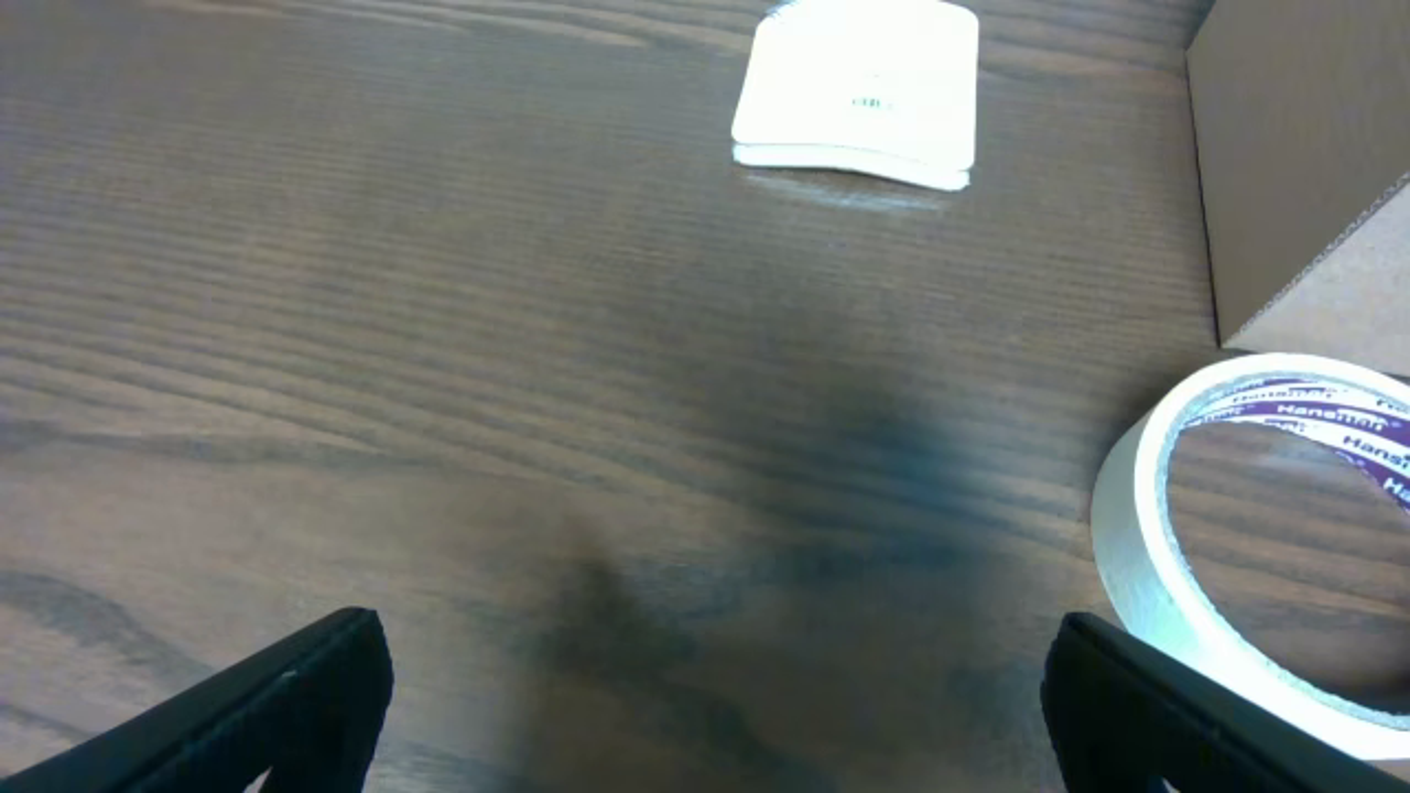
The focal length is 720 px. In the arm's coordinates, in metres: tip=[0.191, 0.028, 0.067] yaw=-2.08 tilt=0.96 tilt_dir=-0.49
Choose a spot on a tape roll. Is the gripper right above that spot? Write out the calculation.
Tape roll: pixel (1333, 404)
Spot straight below the gripper: (716, 710)
Gap right in the image ≈ 0.155 m
Gap up in the image ≈ 0.068 m
Image right, in the arm's axes = (cos(yaw), sin(yaw)) = (cos(-2.08), sin(-2.08)) = (-0.487, -0.873)
Image up, in the arm's axes = (-sin(yaw), cos(yaw)) = (0.873, -0.487)
Move = gap right × image right + gap up × image up = 0.155 × (-0.487, -0.873) + 0.068 × (0.873, -0.487) = (-0.016, -0.168) m
Target = tip + move = (0.191, 0.028) + (-0.016, -0.168) = (0.175, -0.140) m
Length of the move = √((-0.016)² + (-0.168)²) = 0.169 m
Lined up (within 0.02 m)? 0.169 ≥ 0.02, so no
